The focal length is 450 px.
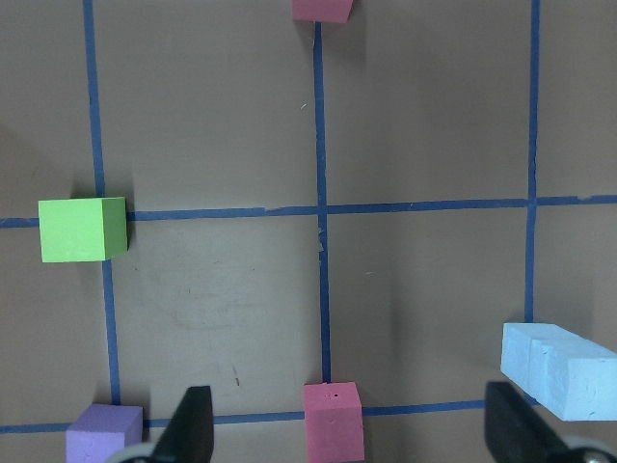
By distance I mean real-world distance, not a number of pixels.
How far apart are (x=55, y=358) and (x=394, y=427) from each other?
1.313 ft

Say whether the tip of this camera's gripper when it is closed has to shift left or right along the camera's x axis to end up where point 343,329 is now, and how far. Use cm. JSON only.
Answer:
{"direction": "right", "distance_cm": 2.5}

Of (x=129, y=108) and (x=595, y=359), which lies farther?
(x=129, y=108)

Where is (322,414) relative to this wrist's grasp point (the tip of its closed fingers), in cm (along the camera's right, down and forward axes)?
(0.0, 13.3, 31.0)

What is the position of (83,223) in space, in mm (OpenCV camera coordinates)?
(-221, -10, 434)

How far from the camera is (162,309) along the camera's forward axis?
1.661ft

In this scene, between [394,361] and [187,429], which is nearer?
[187,429]

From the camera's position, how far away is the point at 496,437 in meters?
0.14

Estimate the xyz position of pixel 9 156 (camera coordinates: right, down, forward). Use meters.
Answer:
(-0.327, -0.083, 0.482)

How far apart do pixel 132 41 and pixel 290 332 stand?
362 mm

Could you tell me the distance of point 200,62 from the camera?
0.48 metres

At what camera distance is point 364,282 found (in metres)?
0.51

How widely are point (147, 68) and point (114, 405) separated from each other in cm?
37.8

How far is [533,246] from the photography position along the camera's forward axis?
519 millimetres

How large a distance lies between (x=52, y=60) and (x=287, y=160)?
0.27 m

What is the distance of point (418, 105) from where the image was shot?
1.635 feet

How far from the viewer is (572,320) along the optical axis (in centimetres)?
53.0

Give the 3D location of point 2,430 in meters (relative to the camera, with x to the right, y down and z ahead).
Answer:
(-0.355, 0.227, 0.510)

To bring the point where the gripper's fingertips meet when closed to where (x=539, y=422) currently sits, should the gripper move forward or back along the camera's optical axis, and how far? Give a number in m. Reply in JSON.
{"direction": "back", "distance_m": 0.043}

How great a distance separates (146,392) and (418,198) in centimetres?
38.3

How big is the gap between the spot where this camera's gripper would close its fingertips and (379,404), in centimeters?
40.1

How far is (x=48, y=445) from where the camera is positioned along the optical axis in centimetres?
51.4

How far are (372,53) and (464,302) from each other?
0.987 ft

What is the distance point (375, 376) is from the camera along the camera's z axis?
1.722ft

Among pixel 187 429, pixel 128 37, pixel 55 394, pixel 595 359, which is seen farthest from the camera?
pixel 55 394

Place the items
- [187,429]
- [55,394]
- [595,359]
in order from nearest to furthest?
1. [187,429]
2. [595,359]
3. [55,394]

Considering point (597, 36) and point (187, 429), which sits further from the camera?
point (597, 36)
